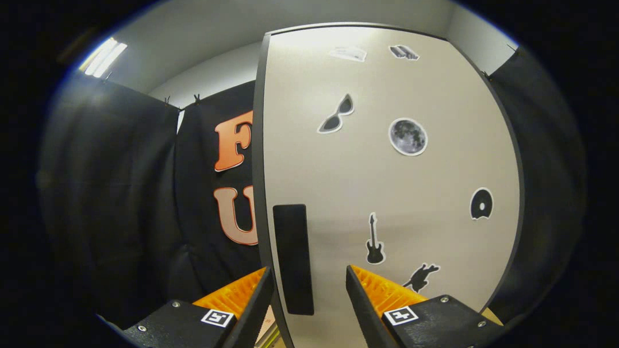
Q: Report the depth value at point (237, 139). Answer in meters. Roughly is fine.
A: around 0.86 m
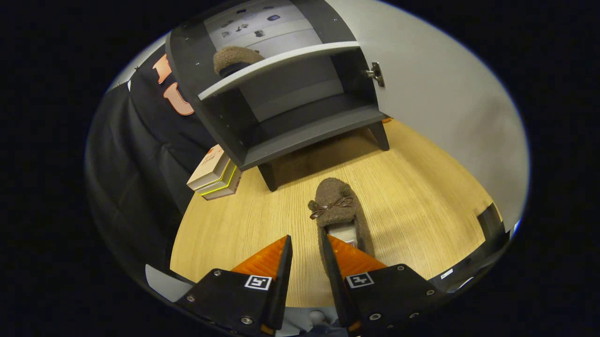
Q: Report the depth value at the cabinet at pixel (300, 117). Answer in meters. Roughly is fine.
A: around 0.40 m
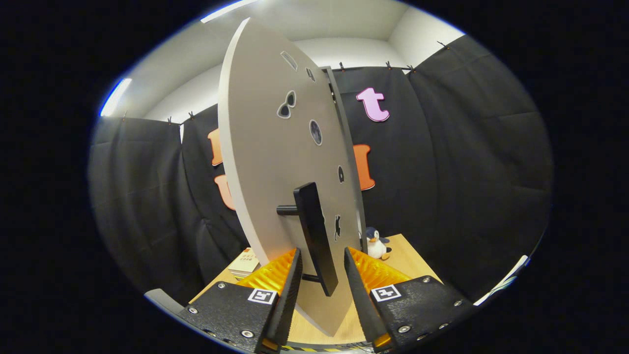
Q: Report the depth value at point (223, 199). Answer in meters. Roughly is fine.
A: around 0.89 m
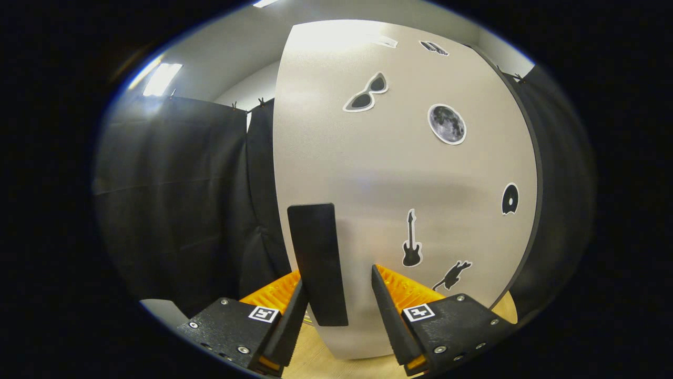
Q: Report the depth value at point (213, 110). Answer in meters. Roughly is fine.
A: around 0.75 m
